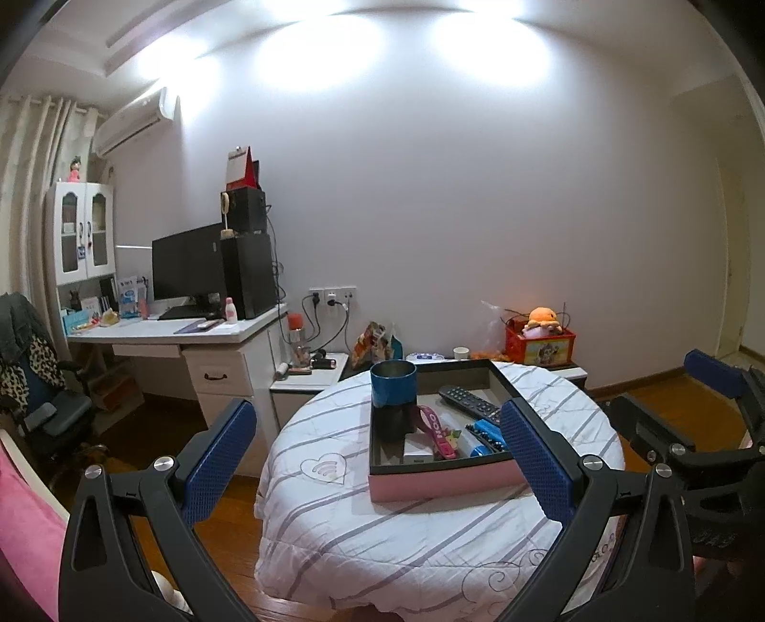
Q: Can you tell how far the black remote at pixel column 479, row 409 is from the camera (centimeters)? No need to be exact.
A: About 44 cm.
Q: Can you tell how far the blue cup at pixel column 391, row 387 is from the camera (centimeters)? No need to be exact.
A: About 37 cm.
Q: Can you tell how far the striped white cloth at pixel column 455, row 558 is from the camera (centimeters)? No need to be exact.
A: About 20 cm.
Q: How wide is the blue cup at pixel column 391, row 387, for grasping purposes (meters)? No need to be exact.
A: Around 0.06 m across.
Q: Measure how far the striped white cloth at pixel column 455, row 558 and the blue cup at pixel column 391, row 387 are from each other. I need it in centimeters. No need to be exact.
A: I'd say 22 cm.
